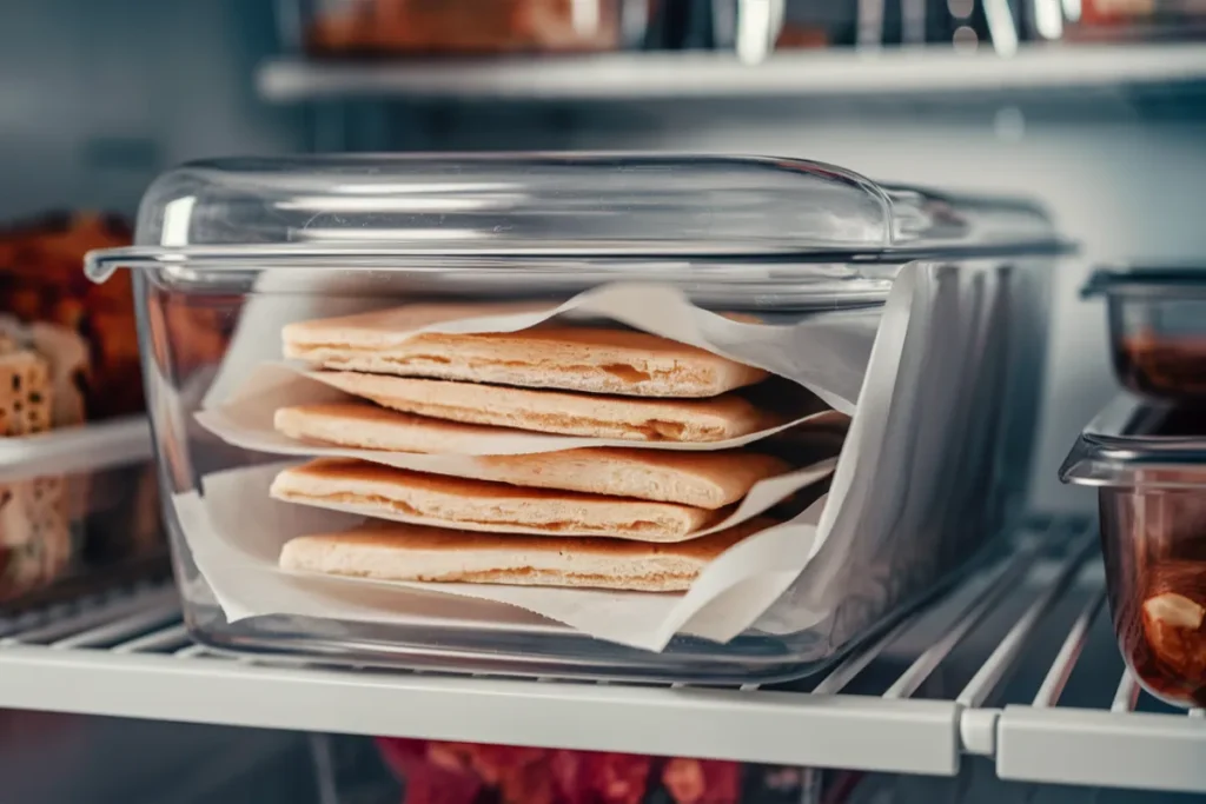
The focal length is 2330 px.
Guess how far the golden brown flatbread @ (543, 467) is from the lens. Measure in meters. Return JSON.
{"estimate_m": 0.594}
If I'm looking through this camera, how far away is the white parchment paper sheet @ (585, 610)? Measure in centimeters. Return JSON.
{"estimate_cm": 59.0}
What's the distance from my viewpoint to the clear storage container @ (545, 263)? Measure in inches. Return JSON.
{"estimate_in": 22.8}
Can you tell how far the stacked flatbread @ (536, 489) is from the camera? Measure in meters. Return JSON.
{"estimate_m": 0.598}
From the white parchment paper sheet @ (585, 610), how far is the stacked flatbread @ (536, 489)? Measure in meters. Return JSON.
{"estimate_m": 0.034}
